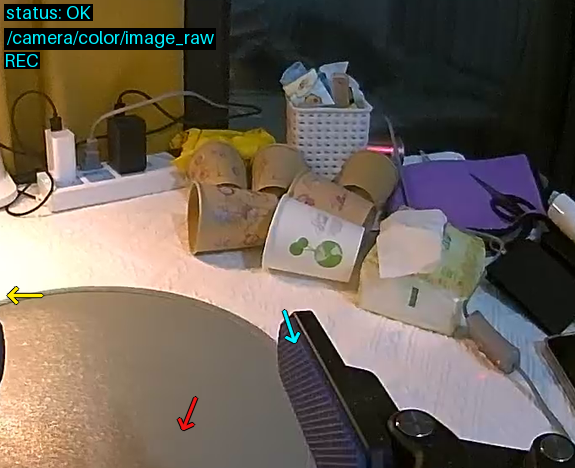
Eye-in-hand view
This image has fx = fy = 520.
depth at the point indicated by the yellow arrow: 41.2 centimeters
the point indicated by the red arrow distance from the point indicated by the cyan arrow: 23.1 centimeters
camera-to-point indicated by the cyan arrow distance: 11.6 centimeters
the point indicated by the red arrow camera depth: 31.3 centimeters
